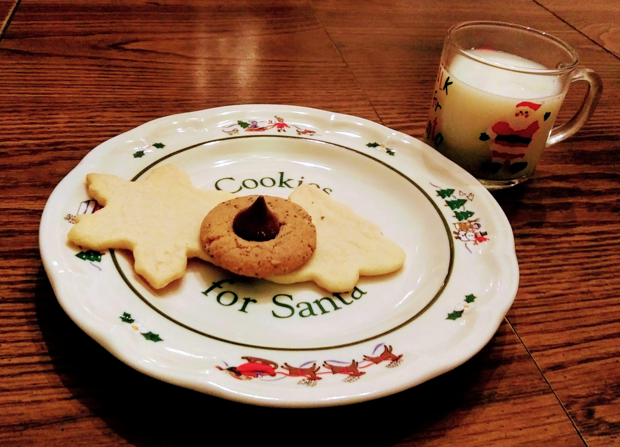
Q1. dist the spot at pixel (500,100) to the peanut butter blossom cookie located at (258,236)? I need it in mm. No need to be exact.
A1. 155 mm

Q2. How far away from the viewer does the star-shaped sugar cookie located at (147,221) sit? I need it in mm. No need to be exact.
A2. 331 mm

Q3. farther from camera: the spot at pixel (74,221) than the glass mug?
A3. No

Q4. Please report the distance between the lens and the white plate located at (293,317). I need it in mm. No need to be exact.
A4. 312 mm

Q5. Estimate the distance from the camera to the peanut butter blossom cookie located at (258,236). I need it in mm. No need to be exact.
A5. 330 mm

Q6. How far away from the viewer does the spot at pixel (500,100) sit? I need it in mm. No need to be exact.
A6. 372 mm

